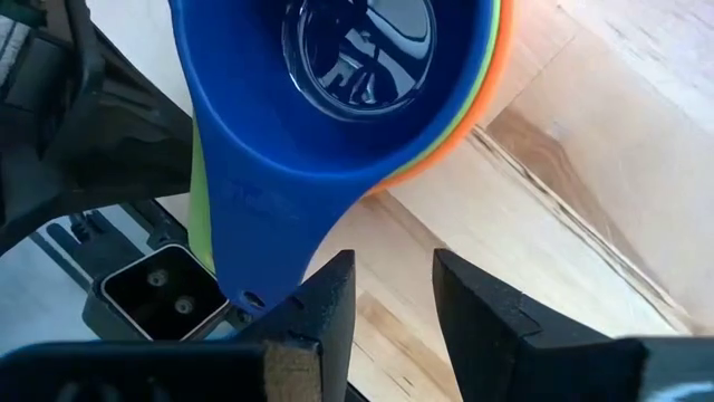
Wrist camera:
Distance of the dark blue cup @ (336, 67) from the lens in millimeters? approx. 121 millimetres
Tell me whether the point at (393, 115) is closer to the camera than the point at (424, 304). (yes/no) yes
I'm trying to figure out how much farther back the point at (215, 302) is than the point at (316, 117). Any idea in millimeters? approx. 59 millimetres
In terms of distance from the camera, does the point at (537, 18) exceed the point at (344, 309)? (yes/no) yes
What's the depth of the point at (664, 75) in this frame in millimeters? approx. 111 millimetres
